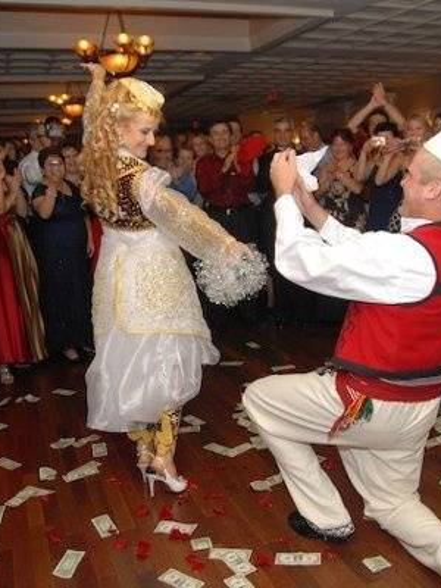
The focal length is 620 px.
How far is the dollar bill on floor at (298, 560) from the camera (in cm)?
261.9
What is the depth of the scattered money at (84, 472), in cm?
344.7
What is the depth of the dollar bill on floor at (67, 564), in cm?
264.6
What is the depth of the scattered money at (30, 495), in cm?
324.0
